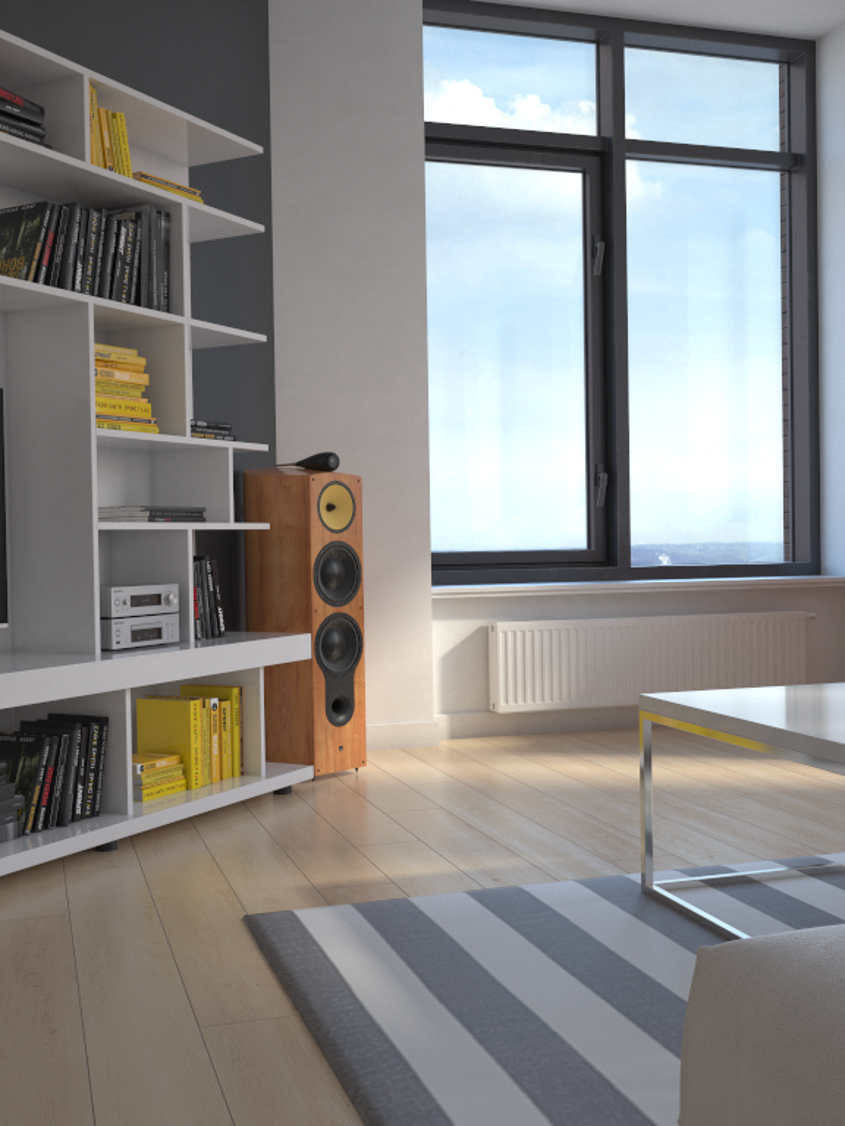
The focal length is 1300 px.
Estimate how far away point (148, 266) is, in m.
3.746
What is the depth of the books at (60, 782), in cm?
337.4
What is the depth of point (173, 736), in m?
3.829
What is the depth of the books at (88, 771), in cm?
346.1
